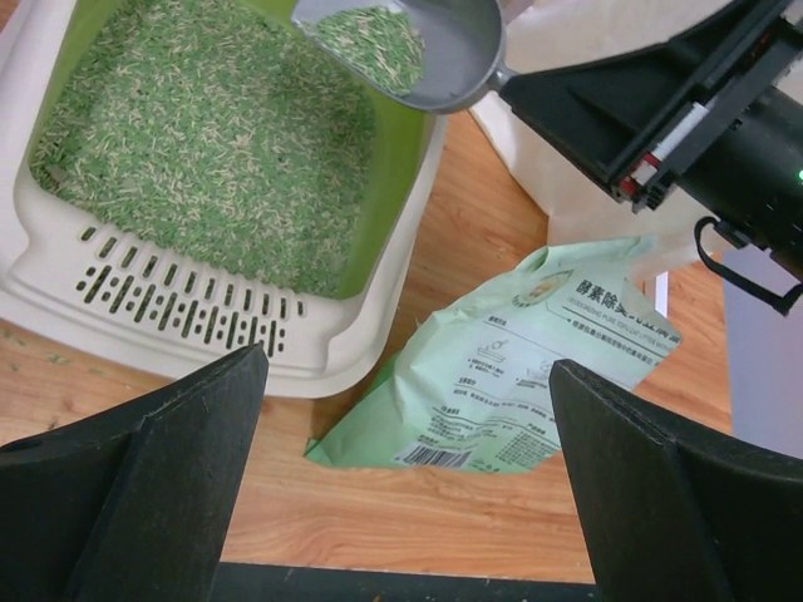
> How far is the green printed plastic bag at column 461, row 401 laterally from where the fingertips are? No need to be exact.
right: 4 centimetres
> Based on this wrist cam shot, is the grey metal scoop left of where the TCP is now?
no
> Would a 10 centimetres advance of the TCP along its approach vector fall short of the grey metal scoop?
yes
